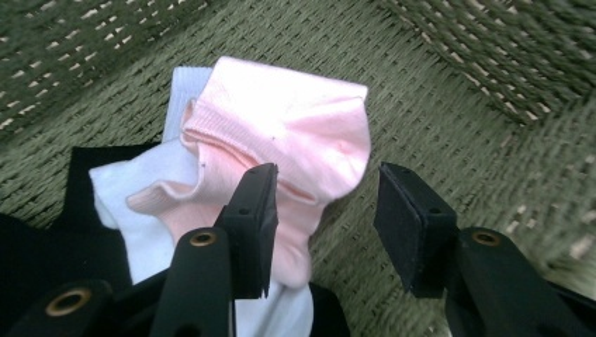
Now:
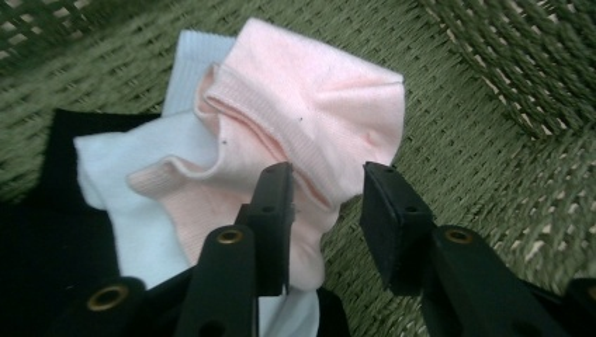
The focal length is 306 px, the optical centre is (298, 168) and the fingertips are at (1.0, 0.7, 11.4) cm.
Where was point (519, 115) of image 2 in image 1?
[503, 104]
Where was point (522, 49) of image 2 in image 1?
[491, 42]
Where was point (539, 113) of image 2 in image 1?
[520, 100]
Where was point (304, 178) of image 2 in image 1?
[284, 184]
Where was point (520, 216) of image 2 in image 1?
[501, 201]
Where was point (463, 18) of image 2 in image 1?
[433, 21]
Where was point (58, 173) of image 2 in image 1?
[78, 201]
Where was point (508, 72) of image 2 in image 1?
[483, 65]
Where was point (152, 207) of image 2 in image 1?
[155, 223]
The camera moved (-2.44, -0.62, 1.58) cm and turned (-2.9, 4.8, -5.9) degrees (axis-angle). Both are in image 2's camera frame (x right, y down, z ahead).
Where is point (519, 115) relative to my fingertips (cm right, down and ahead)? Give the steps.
Match in image 1: (503, 104)
Lens distortion: small
Without the rotation = (503, 104) rotated by (2.9, -4.8, 5.9) degrees = (475, 111)
Disparity in x = 475 - 519 = -44 px
Pixels from centre = 475 - 298 = 177 px
Depth = (focal length * move right - pixels from centre * move ahead) / disparity = (306 * (-2.44) - 177 * 1.58) / (-44) = (-746.64 - 279.66) / (-44) = -1026.3 / (-44) = 23.3 cm
Right of the camera ~ 17.0 cm
Down from the camera ~ -4.1 cm
From the fingertips = (right, down, depth) - fingertips = (17.0, -4.1, 23.3) - (1.0, 0.7, 11.4) = (16.0, -4.8, 11.9) cm
Between the fingers? no
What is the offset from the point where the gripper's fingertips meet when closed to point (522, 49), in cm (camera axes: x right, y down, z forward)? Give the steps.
Match in image 1: (491, 42)
Lens distortion: small
Without the rotation = (491, 42) rotated by (2.9, -4.8, 5.9) degrees = (472, 49)
Disparity in x = 472 - 522 = -50 px
Pixels from centre = 472 - 298 = 174 px
Depth = (focal length * move right - pixels from centre * move ahead) / disparity = (306 * (-2.44) - 174 * 1.58) / (-50) = (-746.64 - 274.92) / (-50) = -1021.56 / (-50) = 20.4 cm
Right of the camera ~ 15.1 cm
Down from the camera ~ -8.0 cm
From the fingertips = (right, down, depth) - fingertips = (15.1, -8.0, 20.4) - (1.0, 0.7, 11.4) = (14.1, -8.7, 9.0) cm
Between the fingers? no
